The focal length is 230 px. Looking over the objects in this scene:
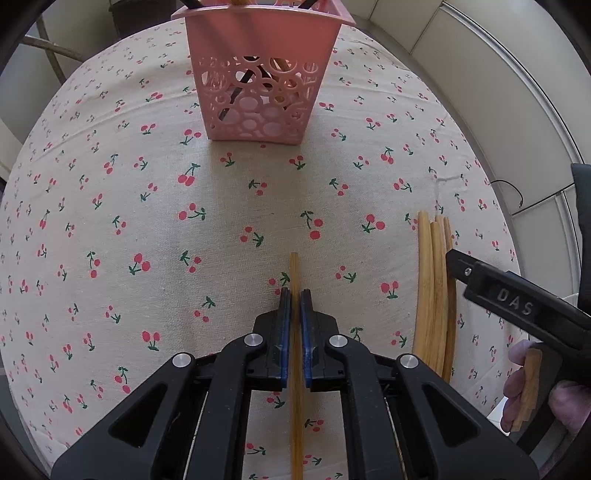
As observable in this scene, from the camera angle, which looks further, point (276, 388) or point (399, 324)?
point (399, 324)

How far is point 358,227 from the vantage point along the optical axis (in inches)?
5.70

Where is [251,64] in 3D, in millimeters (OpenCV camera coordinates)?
(-21, -87, 86)

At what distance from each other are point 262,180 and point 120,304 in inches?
4.79

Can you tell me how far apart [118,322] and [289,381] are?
11.0 centimetres

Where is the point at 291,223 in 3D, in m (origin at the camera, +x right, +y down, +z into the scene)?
(-0.002, -0.011, 0.138)

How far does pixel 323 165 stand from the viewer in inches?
6.03

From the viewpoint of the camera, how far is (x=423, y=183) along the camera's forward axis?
0.167 metres

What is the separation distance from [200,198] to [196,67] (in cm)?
8.0

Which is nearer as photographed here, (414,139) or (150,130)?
(150,130)

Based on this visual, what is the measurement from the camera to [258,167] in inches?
5.70

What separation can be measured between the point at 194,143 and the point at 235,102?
4.9 cm

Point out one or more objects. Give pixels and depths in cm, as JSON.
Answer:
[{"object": "pink perforated basket", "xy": [258, 92], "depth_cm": 10.5}, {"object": "single wooden chopstick", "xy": [294, 267], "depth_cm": 13.1}]

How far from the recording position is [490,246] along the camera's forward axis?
0.167 m

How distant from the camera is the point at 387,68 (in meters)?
0.219

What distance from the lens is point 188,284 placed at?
0.118m

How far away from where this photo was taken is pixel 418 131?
0.187 m

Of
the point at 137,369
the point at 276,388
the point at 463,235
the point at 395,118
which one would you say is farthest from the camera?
the point at 395,118
